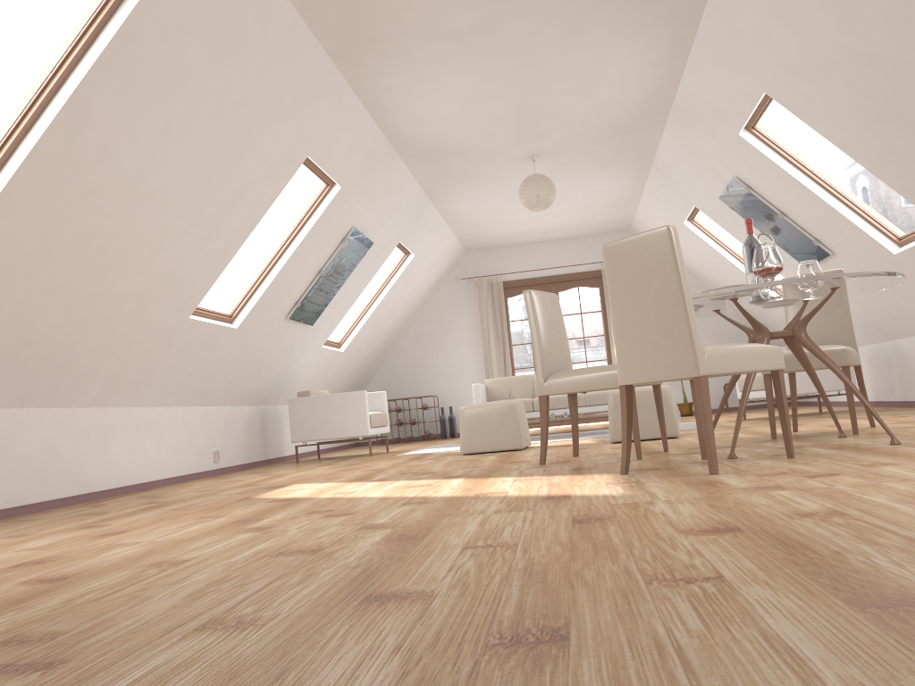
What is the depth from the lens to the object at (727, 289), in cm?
376.0
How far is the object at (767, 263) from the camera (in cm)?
365.7
